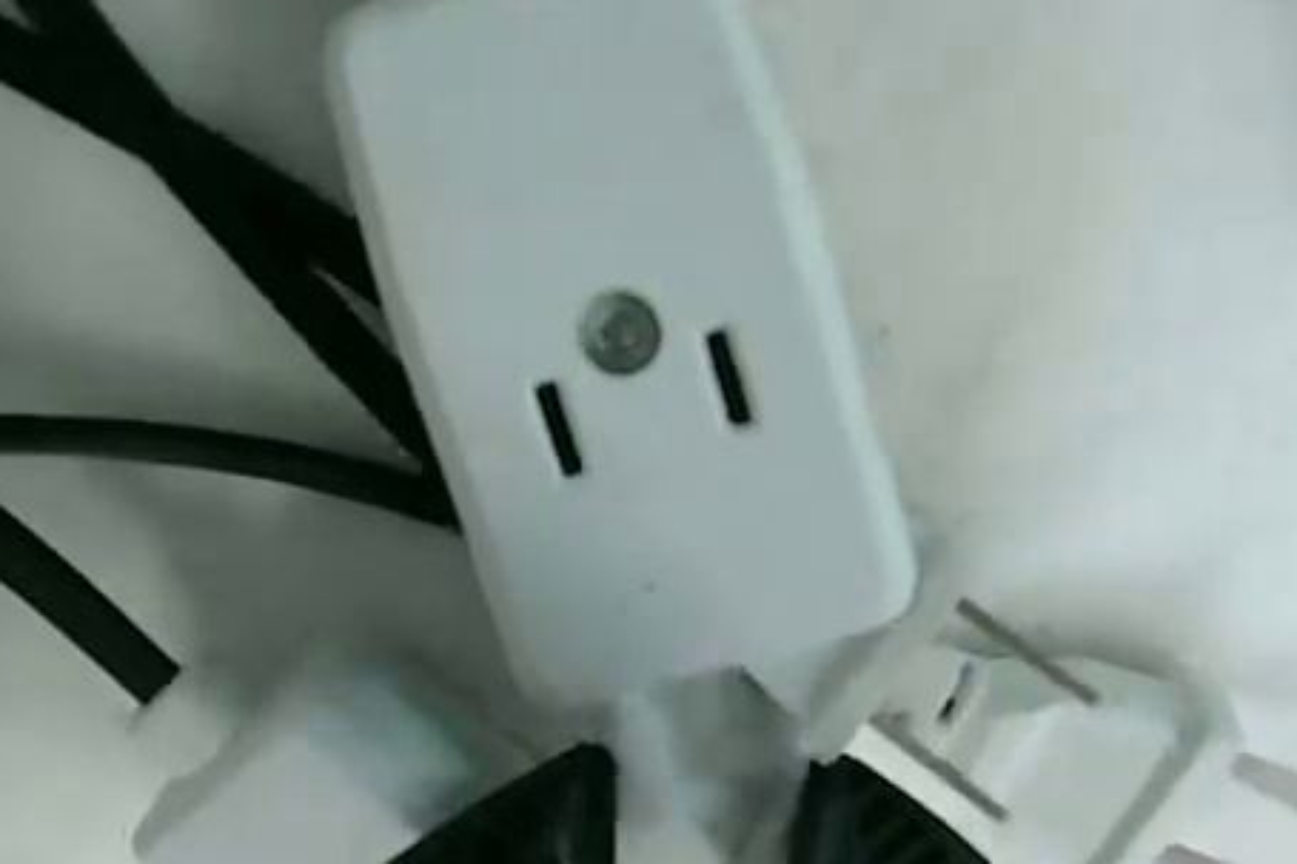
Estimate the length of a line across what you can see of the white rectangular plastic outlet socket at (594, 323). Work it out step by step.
True size ~ 3.0 cm
Opposite edges: (412, 377), (828, 254)
Size in pixels = sqrt((828 - 412)**2 + (377 - 254)**2) = 434 px
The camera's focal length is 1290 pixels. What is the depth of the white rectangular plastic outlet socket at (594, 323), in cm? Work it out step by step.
Distance from the camera = focal length * true size / size in pixels = 1290 * 3.0 / 434 = 8.9 cm
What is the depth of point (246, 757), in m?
0.12
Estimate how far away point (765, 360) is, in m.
0.09
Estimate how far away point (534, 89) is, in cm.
8.3
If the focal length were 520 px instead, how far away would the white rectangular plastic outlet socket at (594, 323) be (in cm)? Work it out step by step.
Distance from the camera = focal length * true size / size in pixels = 520 * 3.0 / 434 = 3.6 cm
